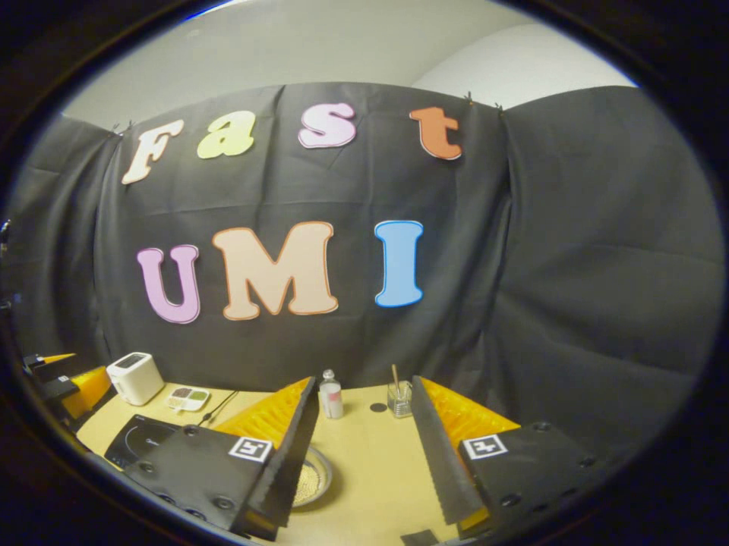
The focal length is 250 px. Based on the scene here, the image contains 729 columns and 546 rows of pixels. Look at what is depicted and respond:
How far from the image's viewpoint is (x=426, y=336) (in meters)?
0.881

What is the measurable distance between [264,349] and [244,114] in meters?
1.035

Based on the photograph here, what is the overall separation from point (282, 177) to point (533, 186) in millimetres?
944

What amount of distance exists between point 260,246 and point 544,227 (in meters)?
0.993

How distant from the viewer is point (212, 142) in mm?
670

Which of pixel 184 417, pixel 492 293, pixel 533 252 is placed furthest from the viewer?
pixel 492 293

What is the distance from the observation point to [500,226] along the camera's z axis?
0.920 metres

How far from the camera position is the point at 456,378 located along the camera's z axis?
96.4 cm

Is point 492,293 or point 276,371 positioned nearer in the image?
point 276,371

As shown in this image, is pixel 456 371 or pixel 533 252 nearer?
pixel 533 252

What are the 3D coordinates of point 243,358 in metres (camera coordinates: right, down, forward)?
(-0.425, 0.337, 0.734)

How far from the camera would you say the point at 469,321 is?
940 mm

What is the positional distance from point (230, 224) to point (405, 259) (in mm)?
622

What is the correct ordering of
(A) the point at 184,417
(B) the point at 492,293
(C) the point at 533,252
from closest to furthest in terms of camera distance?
(A) the point at 184,417 → (C) the point at 533,252 → (B) the point at 492,293

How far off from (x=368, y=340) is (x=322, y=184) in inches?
25.38

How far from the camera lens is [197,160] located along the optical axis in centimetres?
66.3

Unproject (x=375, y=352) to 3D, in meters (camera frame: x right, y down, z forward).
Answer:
(0.041, 0.332, 0.858)

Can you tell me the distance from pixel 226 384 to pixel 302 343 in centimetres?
36.4

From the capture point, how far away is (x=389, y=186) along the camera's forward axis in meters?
0.828

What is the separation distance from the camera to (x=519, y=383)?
0.716 metres

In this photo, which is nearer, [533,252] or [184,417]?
[184,417]

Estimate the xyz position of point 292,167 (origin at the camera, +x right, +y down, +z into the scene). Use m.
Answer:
(-0.251, -0.421, 0.763)

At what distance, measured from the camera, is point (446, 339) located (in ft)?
3.015
